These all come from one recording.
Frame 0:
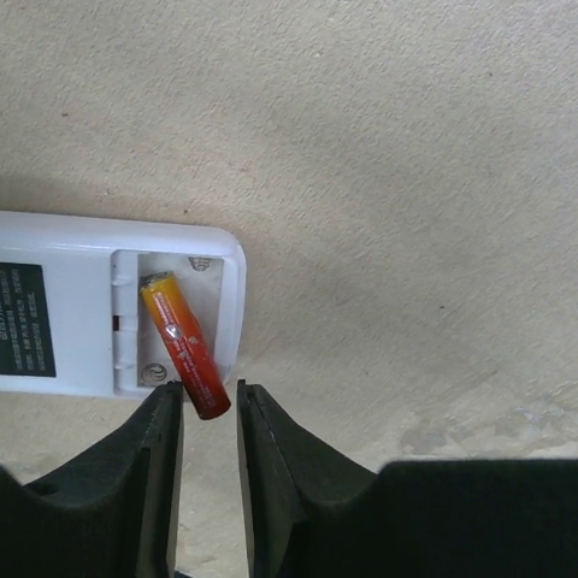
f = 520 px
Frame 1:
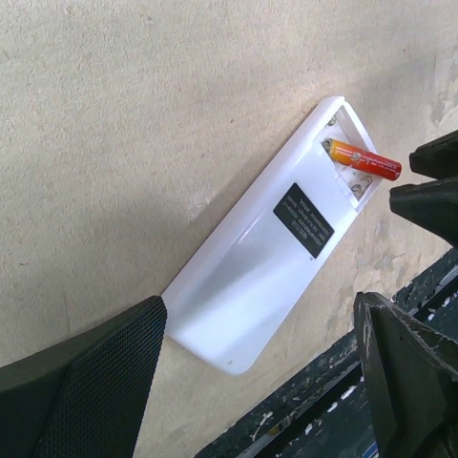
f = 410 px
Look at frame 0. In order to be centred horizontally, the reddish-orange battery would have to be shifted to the right.
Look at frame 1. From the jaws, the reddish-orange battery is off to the right as seen in the photo.
